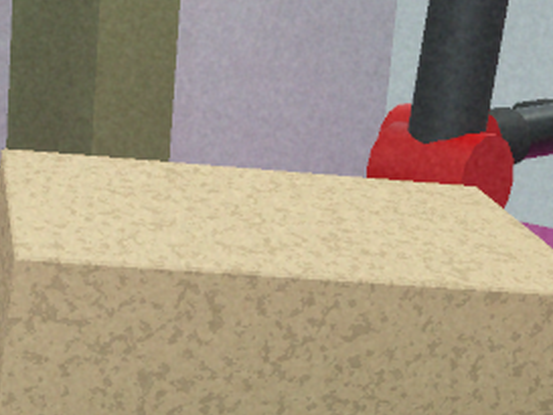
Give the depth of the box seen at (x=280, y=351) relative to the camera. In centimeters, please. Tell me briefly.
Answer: Somewhere near 27.0 cm.
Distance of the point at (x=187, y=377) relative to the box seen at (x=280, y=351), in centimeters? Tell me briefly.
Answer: About 2.5 cm, straight-line.
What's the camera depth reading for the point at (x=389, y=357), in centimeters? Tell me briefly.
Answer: Looks like 28.0 cm.
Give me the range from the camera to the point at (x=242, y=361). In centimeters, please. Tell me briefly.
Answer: Close to 26.8 cm.
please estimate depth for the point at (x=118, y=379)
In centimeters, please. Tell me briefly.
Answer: It's roughly 25.9 cm from the lens.
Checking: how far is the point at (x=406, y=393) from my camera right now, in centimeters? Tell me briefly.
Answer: That's 28.7 cm.
